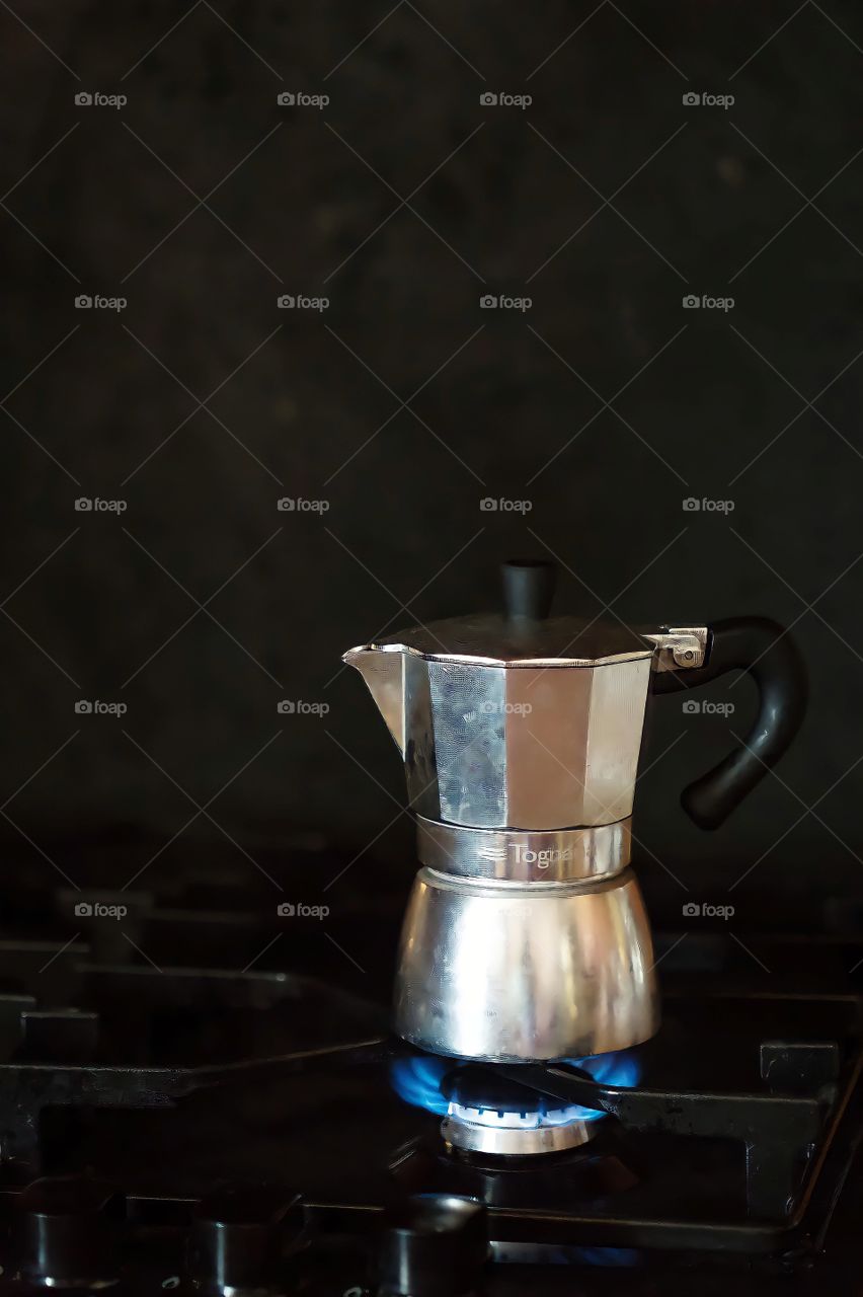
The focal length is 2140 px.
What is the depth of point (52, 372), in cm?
90.6
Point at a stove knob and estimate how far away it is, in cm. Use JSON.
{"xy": [70, 1232], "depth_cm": 64.3}
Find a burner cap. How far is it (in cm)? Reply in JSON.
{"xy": [506, 1116], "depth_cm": 72.0}
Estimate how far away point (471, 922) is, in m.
0.73
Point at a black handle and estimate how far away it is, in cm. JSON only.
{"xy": [770, 721], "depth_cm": 76.9}
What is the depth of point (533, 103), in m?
0.87
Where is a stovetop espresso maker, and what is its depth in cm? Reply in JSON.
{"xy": [547, 811], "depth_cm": 72.6}
